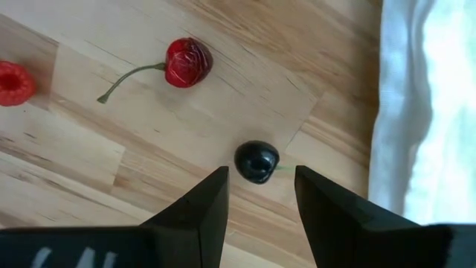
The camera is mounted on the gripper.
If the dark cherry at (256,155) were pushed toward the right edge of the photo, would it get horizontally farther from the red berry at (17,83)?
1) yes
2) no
1)
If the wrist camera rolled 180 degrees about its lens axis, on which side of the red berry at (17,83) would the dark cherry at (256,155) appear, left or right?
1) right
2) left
2)
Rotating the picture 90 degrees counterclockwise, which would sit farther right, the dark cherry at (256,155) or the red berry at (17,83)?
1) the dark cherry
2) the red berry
1)
